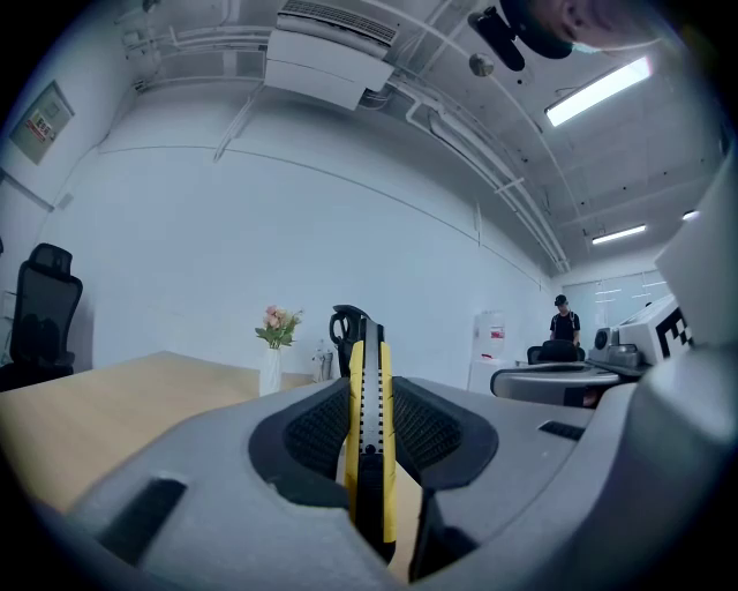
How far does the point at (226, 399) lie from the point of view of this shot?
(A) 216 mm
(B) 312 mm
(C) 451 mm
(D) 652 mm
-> C
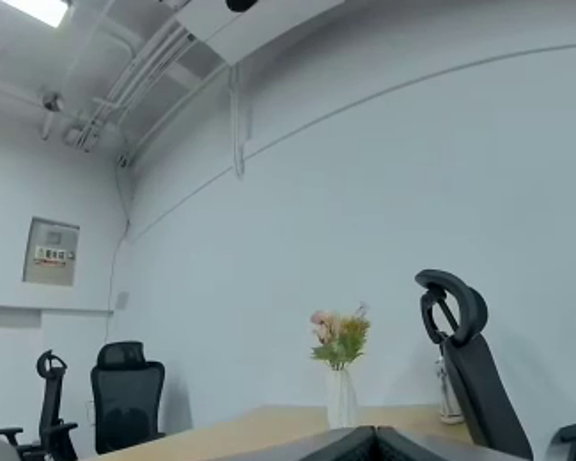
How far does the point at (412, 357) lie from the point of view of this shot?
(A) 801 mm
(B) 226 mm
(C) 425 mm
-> A
